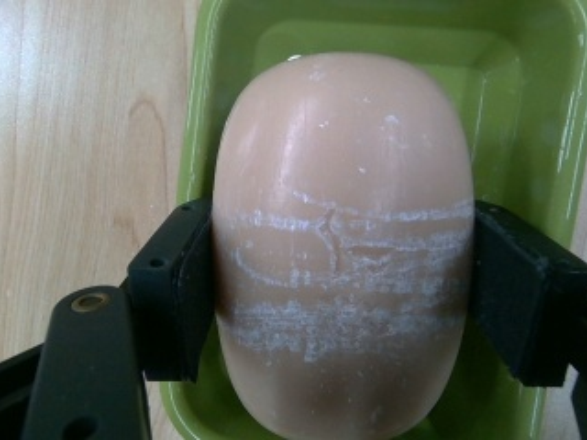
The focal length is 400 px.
Input: Checking: how far is the pink soap bar near 342,239 from my camera right now (inches)?
Output: Relative to the camera, the pink soap bar near 342,239 sits at a depth of 2.5 in.
Input: Tell me the distance between the camera and the green dish near 578,110. Use inches.
Output: The distance between the lens and the green dish near 578,110 is 3.2 in.
Input: Along the viewing direction, how far away is the surface at 4,153 (inches)?
Output: Seen from the camera, the surface at 4,153 lies at a depth of 5.7 in.
Input: what depth is the surface at 556,338 at
Use inches.
Output: The surface at 556,338 lies at roughly 2.4 in from the camera.
Input: Which is the more faraway one, the surface at 354,110 or the surface at 61,259?
Output: Seen from the camera, of the surface at 354,110 and the surface at 61,259 the further one is the surface at 61,259.
Input: Tell me how far into the scene the surface at 411,132 sits, measured from the camera. Use inches.
Output: From the viewpoint of this photo, the surface at 411,132 is 2.6 in away.
Input: What's the z-distance of the surface at 224,241 from the camera (inches)?
Output: The depth of the surface at 224,241 is 2.8 in.
Input: Depth reading at the surface at 210,250 (inches)?
Output: The image puts the surface at 210,250 at a depth of 3.0 in.
